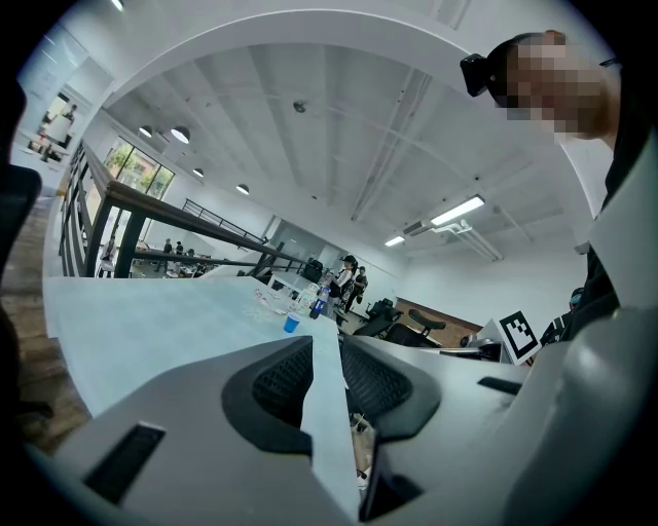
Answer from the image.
**the spot at pixel (302, 309) or the blue cup @ (291, 323) nearer to camera**
the blue cup @ (291, 323)

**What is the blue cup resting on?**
The blue cup is on the white table.

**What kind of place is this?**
A large indoor workspace with white walls

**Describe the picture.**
A fisheye view from a gripper shows a white table with a cup and clutter, a dark railing, office chairs and several people in a bright, white-walled room.

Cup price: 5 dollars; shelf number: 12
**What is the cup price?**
The cup price is 5 dollars.

